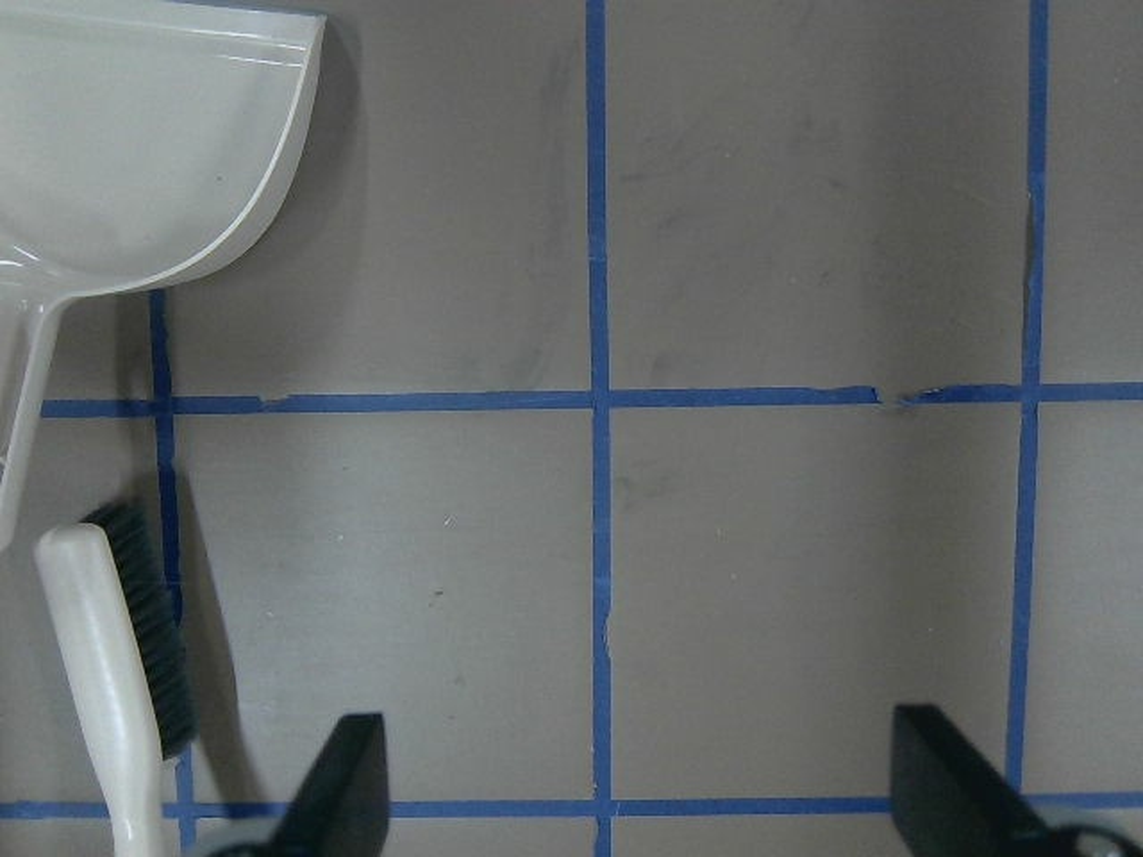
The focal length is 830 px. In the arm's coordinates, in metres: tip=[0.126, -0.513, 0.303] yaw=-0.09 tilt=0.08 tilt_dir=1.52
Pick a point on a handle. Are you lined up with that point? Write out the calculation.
Handle: at (74, 554)
Going straight down, the gripper lands at: (603, 519)
Error right in the picture ≈ -0.265 m
Error up in the picture ≈ -0.004 m
Picture right, in the arm's axes = (cos(yaw), sin(yaw)) = (cos(-0.09), sin(-0.09)) = (0.996, -0.090)
Picture up, in the arm's axes = (-sin(yaw), cos(yaw)) = (0.090, 0.996)
Move = error right × picture right + error up × picture up = -0.265 × (0.996, -0.090) + (-0.004) × (0.090, 0.996) = (-0.264, 0.020) m
Goal = tip + move = (0.126, -0.513) + (-0.264, 0.020) = (-0.138, -0.493) m
Distance to move = √((-0.264)² + 0.020²) = 0.265 m
Lined up (within 0.02 m)? 0.265 ≥ 0.02, so no
